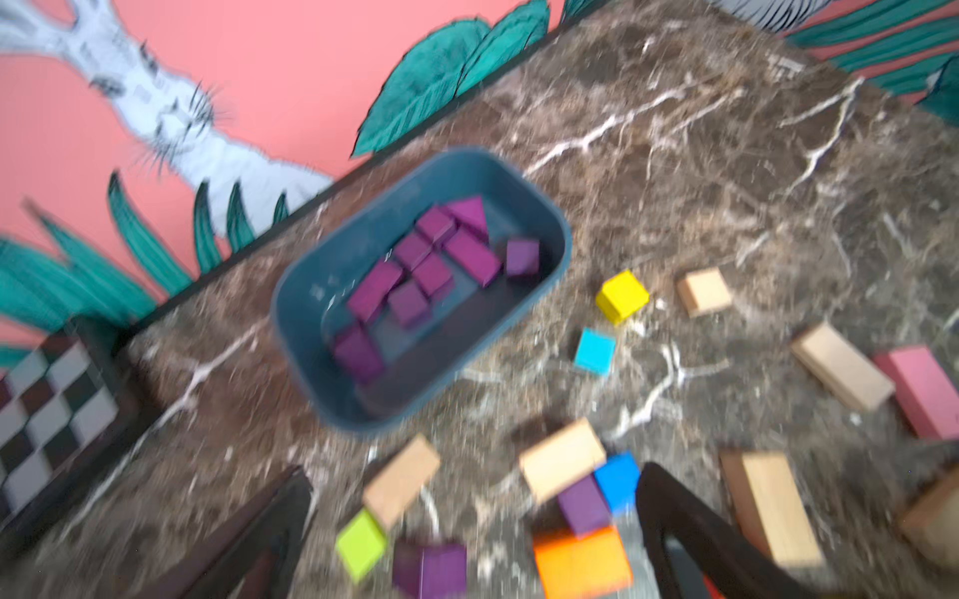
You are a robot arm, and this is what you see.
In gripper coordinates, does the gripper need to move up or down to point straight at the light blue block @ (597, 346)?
Down.
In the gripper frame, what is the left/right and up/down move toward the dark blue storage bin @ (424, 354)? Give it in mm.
Left 44 millimetres, down 106 millimetres.
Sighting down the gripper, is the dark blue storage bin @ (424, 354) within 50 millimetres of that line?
No.
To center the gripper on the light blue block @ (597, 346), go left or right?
Right.
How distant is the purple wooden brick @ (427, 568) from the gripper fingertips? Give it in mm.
Approx. 199 millimetres.
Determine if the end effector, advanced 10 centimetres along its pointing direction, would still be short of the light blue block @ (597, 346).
Yes.
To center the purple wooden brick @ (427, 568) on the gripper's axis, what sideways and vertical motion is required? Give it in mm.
Left 31 millimetres, down 185 millimetres.
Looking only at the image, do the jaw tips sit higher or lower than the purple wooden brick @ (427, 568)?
Higher.
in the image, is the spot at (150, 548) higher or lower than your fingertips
Lower.
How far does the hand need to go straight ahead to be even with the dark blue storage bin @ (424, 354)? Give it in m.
Approx. 0.196 metres.
